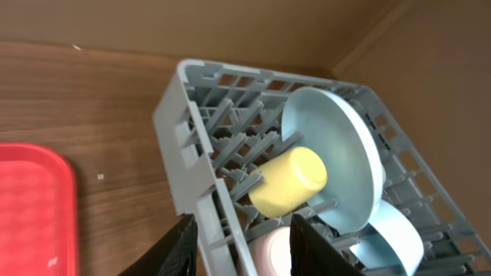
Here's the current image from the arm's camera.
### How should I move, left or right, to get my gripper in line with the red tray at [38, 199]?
left

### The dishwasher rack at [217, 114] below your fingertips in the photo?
no

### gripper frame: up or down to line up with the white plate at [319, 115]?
down

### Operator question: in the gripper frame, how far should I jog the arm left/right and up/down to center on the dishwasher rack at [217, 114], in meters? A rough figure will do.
0.04 to the left / 0.04 down

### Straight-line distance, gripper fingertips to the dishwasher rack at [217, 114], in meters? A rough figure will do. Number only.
0.24

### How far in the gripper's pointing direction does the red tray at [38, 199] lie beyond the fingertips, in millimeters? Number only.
119

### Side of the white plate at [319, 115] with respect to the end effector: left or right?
right

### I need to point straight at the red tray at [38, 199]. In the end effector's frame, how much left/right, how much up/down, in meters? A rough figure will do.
0.20 to the left / 0.09 down

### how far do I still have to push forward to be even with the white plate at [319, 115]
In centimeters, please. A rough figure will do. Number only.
21

